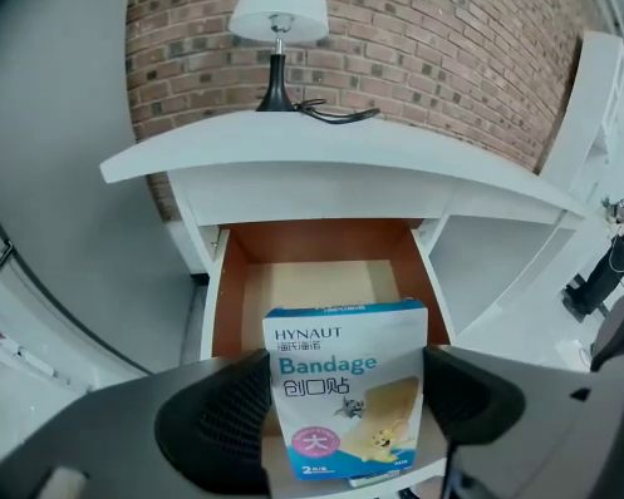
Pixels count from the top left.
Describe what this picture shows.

A gripper holds a box of bandages over an open drawer in a white desk, with a lamp on top and a brick wall behind.

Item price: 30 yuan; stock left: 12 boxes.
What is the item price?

30 yuan

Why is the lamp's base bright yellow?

It isn't yellow; the base is black.

The open drawer at <313, 282> or the bandage box at <344, 380>: which one is nearer the camera?

the bandage box

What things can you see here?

A lamp, a desk, an open drawer, a bandage box, a black cable and a brick wall

